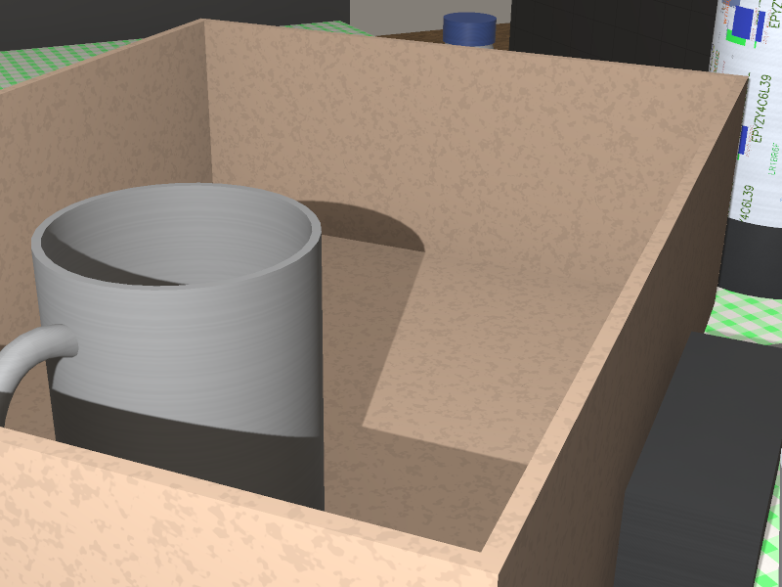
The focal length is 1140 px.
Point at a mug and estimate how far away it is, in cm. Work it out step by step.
Location: (186, 345)
Edge pixels: (35, 283), (322, 358)
Size in pixels = √((322 - 35)² + (358 - 283)²) = 297 px
Physical size ≈ 9.3 cm
Depth = focal length · physical size / size in pixels = 1140 · 9.3 / 297 = 35.7 cm
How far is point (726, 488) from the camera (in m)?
0.351
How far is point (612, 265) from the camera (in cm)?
60.3
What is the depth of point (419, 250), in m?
0.644
